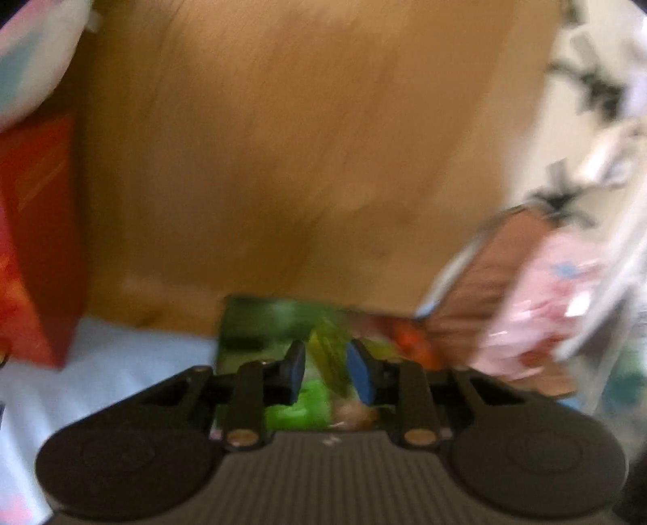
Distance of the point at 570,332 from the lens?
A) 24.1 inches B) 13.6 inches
B)
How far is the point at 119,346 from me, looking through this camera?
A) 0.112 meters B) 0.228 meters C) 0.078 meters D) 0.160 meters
B)
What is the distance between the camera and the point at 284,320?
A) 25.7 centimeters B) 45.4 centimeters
A)
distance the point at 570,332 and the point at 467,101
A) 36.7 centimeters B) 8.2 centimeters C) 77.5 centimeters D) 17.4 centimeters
A)
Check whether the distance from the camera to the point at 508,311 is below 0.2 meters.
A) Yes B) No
B)
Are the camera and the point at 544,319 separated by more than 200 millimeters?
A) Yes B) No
A)
